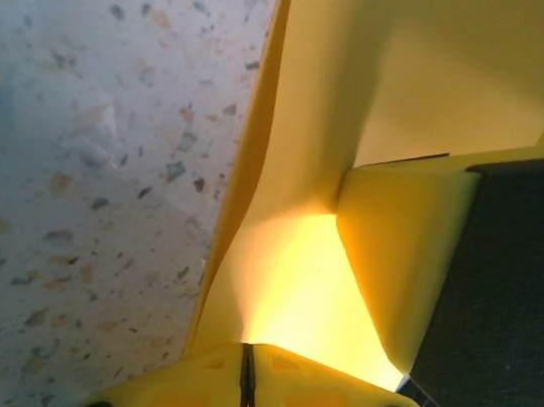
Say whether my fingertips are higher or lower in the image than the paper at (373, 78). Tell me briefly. The fingertips are lower in the image.
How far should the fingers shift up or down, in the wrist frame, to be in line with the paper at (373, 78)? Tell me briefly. Approximately 2.4 inches up.
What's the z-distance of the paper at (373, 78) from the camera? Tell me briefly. Estimated at 3.1 inches.
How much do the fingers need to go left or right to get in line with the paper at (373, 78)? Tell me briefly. Probably 1.0 inches to the right.
